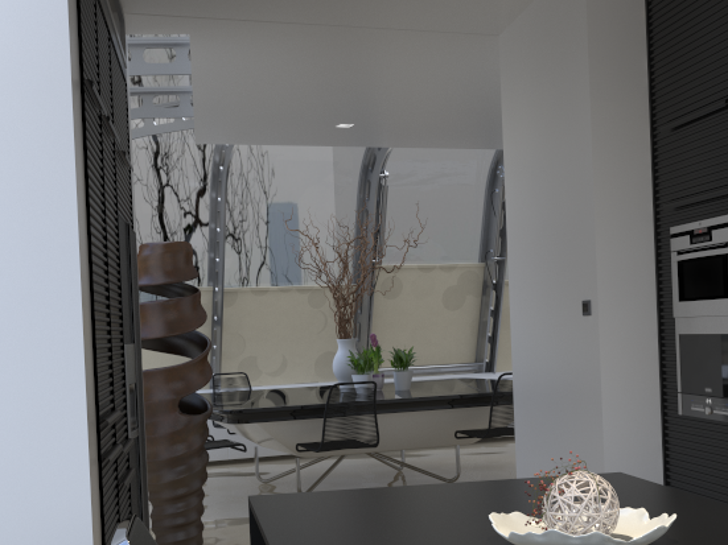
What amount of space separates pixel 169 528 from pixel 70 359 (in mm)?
3555

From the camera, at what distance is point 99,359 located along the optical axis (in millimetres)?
3857

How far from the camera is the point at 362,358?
9.14 m

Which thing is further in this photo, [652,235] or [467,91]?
[467,91]

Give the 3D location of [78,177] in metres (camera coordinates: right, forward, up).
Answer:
(-0.84, 3.49, 0.28)

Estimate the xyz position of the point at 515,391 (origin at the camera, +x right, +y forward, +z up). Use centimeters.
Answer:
(86, 660, -67)

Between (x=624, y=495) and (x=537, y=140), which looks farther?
(x=537, y=140)

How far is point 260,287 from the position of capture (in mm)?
11727

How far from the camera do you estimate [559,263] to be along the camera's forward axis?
18.8 feet

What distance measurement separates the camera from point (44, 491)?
335 cm

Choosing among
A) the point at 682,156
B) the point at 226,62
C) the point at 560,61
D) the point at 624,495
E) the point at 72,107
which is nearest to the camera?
the point at 624,495

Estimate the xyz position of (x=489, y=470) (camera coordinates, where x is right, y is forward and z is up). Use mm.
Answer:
(1084, 10040, -1712)

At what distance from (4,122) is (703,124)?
2.78m

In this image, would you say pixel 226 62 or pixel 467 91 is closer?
pixel 226 62

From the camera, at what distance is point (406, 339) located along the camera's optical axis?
1249 centimetres

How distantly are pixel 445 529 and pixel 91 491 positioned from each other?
1.42m

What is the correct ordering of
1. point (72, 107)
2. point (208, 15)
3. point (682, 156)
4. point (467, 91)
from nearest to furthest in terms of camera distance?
point (72, 107) → point (682, 156) → point (208, 15) → point (467, 91)

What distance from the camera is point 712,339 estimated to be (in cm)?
471

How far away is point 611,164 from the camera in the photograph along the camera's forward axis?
5.24 m

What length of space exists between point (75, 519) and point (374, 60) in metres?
4.44

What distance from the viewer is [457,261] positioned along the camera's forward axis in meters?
12.6

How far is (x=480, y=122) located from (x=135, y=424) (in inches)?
203

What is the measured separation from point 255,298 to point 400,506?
359 inches
